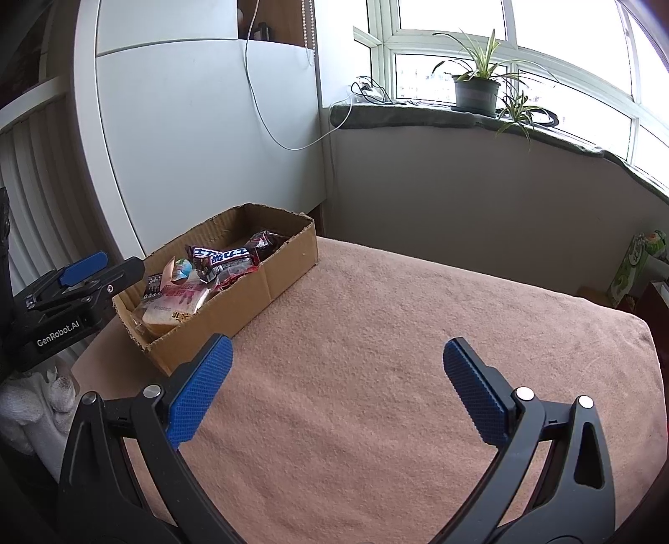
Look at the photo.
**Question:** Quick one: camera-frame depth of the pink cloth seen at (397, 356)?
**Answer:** 0.23 metres

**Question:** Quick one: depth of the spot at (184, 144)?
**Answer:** 0.36 metres

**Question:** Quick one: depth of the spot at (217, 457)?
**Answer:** 0.15 metres

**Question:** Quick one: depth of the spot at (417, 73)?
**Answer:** 1.08 metres

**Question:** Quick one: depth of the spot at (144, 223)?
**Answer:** 0.33 metres

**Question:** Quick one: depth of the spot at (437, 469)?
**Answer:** 0.14 metres

